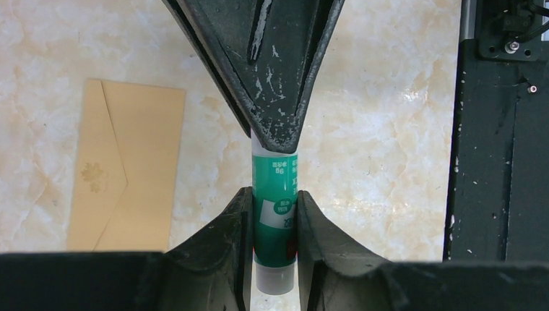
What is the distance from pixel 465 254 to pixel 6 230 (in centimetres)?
51.2

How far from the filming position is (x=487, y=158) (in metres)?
0.35

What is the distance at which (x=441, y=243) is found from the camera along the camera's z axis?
35.0 cm

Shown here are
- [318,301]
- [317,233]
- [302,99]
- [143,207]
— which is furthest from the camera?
[143,207]

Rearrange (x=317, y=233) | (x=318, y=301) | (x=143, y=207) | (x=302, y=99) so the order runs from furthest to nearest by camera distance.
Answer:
(x=143, y=207) → (x=302, y=99) → (x=317, y=233) → (x=318, y=301)

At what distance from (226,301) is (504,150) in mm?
397

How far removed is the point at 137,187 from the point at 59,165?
3.57 inches

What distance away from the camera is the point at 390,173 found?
0.35 m

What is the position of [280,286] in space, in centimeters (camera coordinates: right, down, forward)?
(0.3, 5.6, 13.3)

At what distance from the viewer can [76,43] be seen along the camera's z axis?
0.35m

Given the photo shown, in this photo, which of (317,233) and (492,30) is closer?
(317,233)

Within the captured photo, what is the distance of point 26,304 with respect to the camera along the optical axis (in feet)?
0.10

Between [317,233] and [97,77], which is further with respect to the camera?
[97,77]

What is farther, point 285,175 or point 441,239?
point 441,239

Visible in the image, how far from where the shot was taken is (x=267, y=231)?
0.13 metres

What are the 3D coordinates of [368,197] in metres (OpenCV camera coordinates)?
(0.105, 0.047, 0.350)

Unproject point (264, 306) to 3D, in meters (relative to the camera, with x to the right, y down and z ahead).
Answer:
(-0.011, 0.167, 0.343)

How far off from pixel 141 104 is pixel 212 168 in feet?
0.35

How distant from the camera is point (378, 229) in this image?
1.146 ft

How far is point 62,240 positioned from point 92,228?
0.04 m

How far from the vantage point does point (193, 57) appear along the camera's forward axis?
35.1 cm

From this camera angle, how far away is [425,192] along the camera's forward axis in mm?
352

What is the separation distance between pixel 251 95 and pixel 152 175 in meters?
0.27
